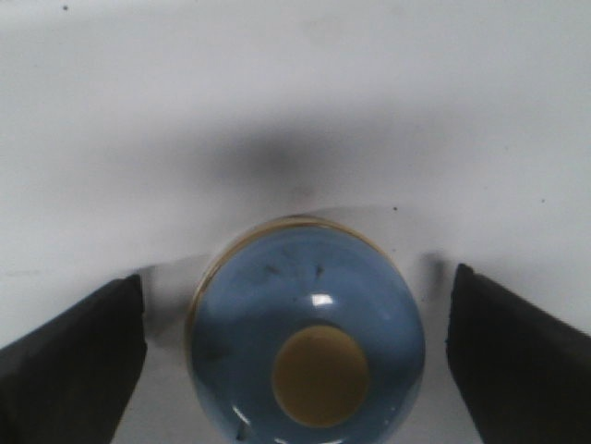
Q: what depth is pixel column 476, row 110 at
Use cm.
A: 14.6
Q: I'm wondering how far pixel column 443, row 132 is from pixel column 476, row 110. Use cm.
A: 1.3
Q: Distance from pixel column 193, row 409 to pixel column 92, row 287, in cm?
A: 4.6
